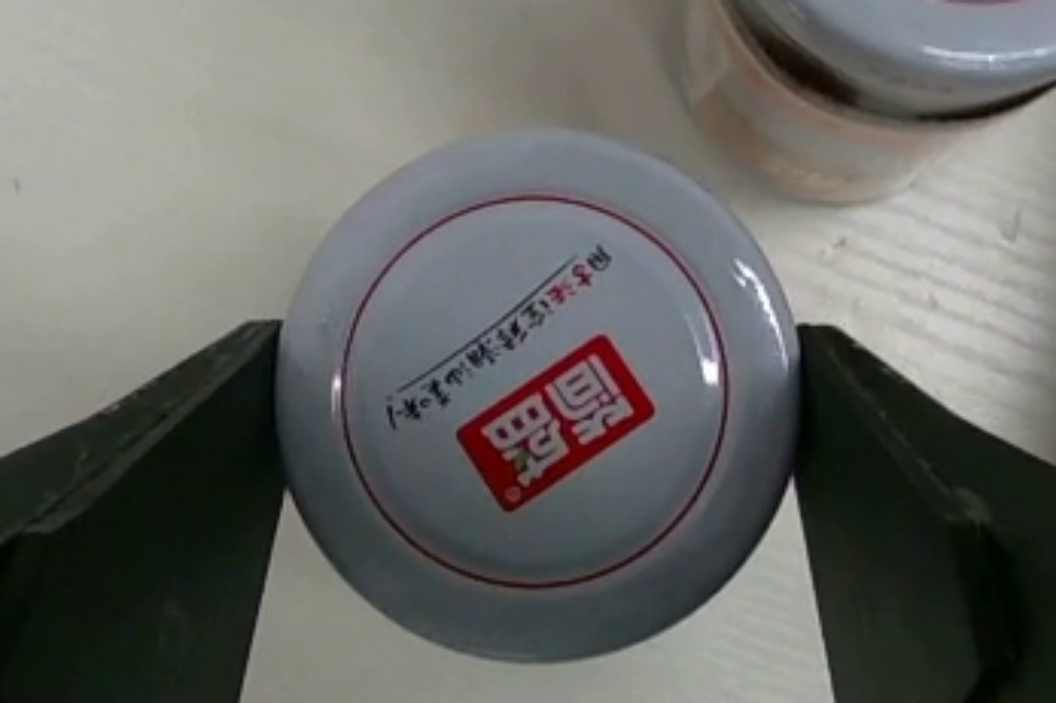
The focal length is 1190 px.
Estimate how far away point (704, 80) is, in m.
0.214
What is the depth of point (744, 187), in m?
0.236
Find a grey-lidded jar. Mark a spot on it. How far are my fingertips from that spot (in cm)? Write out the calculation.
Where the fingertips would meet: pixel (539, 353), depth ≈ 14.9 cm
Grey-lidded jar: pixel (534, 369), depth ≈ 13.2 cm
Ahead = object depth - fingertip depth = 13.2 - 14.9 = -1.7 cm
Right of the fingertips ≈ 0.0 cm
Down from the fingertips ≈ 0.0 cm
Total distance = √(ahead² + right² + down²) = √((-1.7)² + 0.0² + 0.0²) = 1.7 cm
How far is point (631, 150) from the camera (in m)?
0.141
